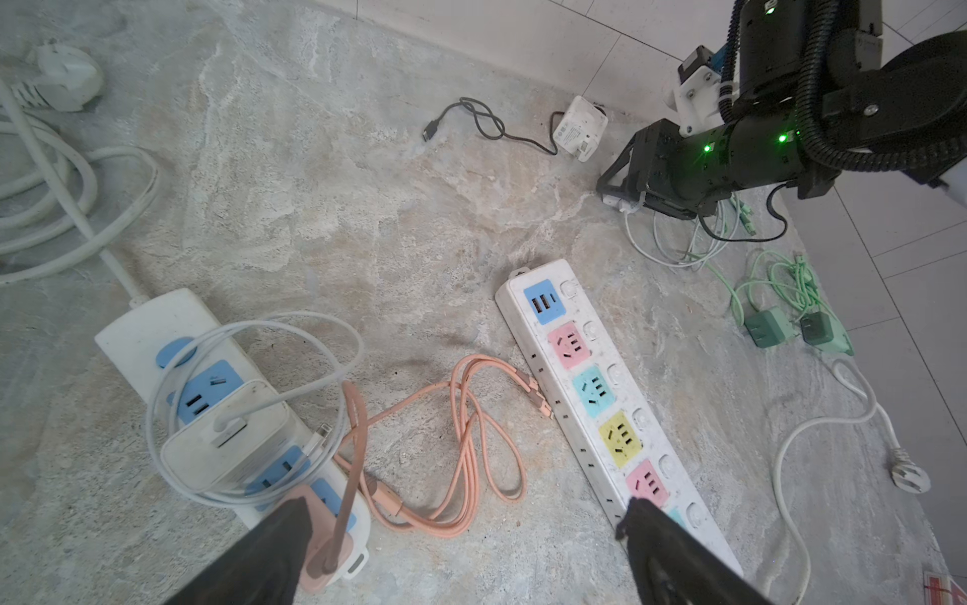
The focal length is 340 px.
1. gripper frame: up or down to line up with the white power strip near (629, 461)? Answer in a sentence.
For pointing at the white power strip near (629, 461), the required vertical shift in the end effector's frame is down.
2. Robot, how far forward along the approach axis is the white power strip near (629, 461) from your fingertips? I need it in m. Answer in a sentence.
The fingertips would draw level with the white power strip near (629, 461) after a forward move of 0.143 m.
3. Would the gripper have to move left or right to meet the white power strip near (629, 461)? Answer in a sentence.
To line up with the white power strip near (629, 461), the gripper must shift right.
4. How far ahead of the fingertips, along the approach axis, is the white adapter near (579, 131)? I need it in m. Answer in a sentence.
Looking down the gripper's axis, the fingertips are behind the white adapter near (579, 131) by 0.409 m.
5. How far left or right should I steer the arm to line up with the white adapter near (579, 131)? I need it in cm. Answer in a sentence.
Centering the tool tip on the white adapter near (579, 131) calls for a sideways translation of 14.5 cm to the right.
